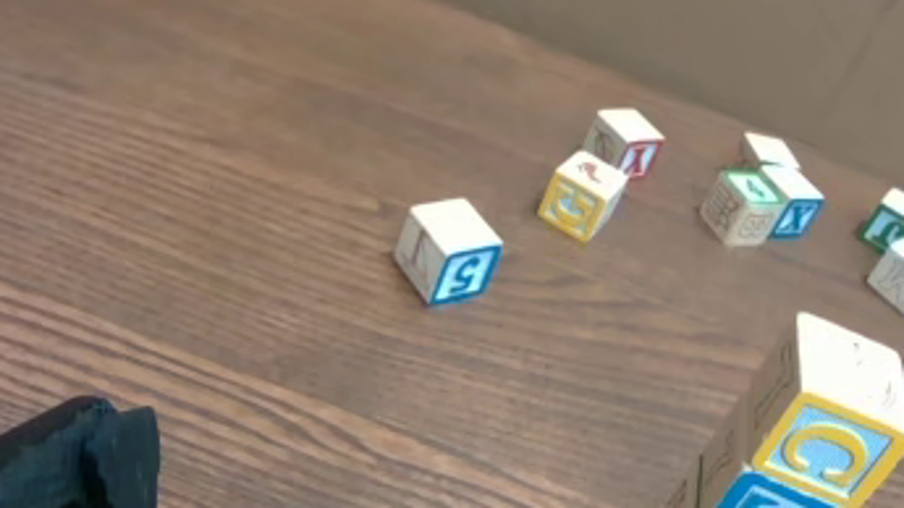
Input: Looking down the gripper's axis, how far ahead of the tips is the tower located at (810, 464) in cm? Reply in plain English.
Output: 8.1 centimeters along the approach axis.
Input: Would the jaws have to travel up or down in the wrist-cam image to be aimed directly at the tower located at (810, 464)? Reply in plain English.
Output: It's down.
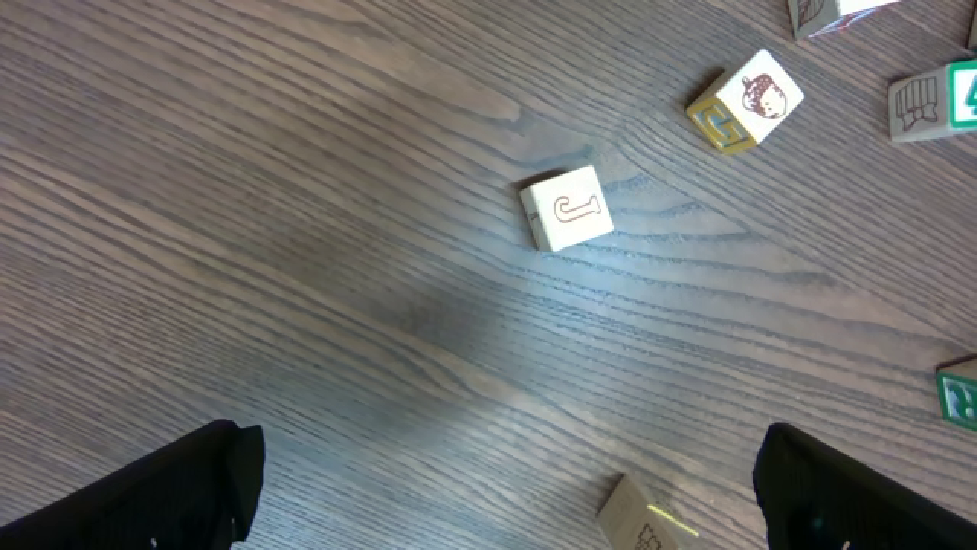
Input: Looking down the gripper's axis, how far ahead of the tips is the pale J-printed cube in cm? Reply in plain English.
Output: 13.3 centimeters along the approach axis.
